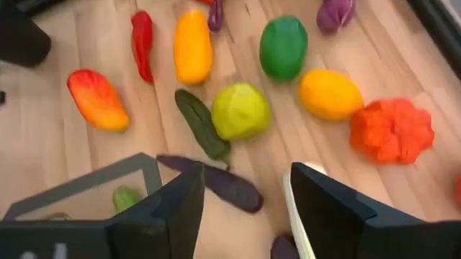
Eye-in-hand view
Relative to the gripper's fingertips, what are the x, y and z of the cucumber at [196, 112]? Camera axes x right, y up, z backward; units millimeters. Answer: -57, 45, -219
